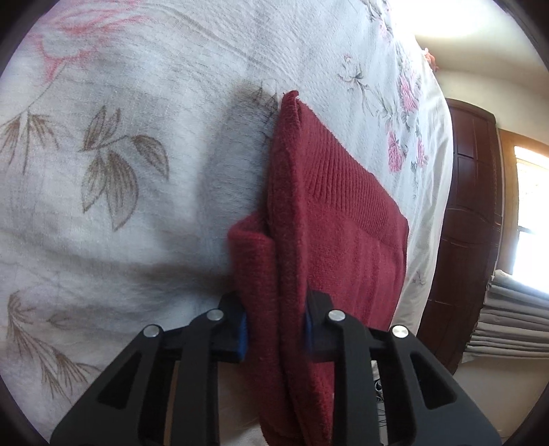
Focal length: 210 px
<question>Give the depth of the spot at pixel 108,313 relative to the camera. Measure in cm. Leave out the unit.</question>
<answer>6.0</answer>
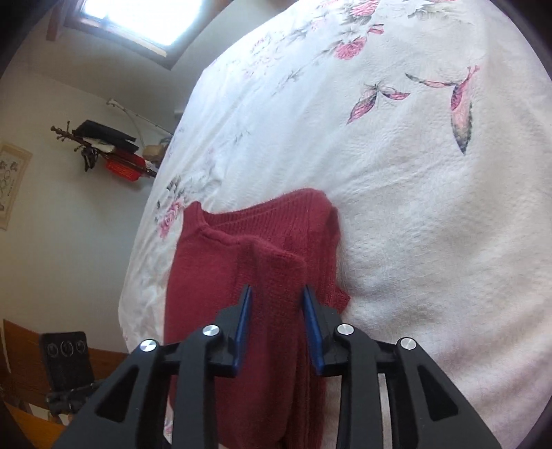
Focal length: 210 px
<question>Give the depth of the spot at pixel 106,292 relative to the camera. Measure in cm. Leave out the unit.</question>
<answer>177.4</answer>
